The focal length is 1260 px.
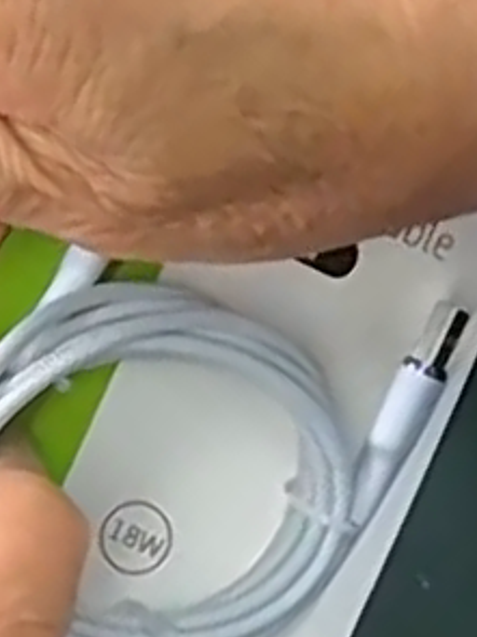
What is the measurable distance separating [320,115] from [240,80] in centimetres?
1.5

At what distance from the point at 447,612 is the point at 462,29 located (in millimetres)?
147

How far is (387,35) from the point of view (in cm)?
18.6

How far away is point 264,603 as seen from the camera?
24.8 cm

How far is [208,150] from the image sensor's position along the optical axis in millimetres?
178

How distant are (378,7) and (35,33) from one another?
0.055 meters

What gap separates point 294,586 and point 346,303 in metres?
0.057

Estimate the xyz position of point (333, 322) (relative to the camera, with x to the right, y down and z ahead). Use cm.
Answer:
(1.9, 0.1, 25.8)

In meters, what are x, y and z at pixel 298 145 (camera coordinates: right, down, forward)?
(0.009, -0.025, 0.186)

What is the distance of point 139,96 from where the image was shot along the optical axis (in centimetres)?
17.0

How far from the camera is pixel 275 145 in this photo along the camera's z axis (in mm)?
183

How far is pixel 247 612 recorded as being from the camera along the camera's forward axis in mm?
247

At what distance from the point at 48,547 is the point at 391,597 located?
4.23 inches

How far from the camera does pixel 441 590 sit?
29.2 cm

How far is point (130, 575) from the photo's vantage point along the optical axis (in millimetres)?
253

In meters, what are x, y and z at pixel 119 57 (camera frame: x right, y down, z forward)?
(-0.016, -0.035, 0.166)

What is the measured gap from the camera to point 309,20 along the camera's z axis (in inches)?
7.06

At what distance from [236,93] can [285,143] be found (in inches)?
0.49
